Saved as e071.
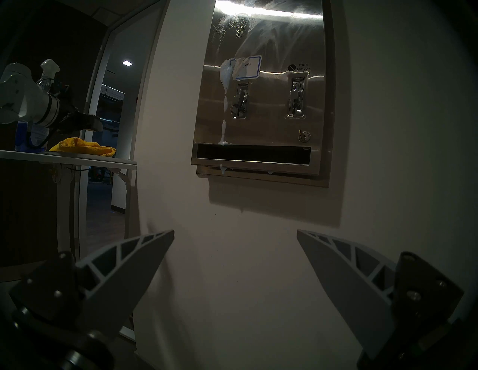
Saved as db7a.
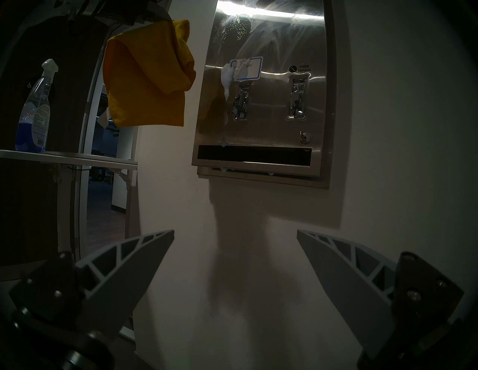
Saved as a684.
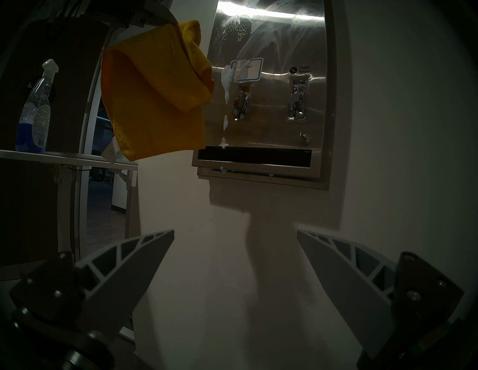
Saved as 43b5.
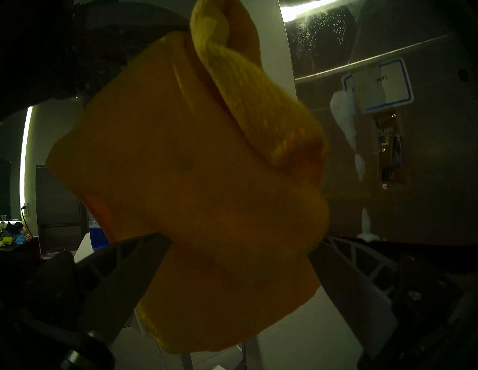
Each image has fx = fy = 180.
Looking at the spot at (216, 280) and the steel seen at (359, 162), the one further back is the steel seen at (359, 162).
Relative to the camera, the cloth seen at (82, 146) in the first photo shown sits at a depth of 50.1 cm.
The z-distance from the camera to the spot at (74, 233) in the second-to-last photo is 145.7 cm.
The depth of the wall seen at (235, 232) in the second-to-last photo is 45.2 cm.
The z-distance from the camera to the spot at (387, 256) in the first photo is 30.9 cm.
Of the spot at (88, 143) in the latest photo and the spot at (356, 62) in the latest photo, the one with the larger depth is the spot at (356, 62) in the latest photo.
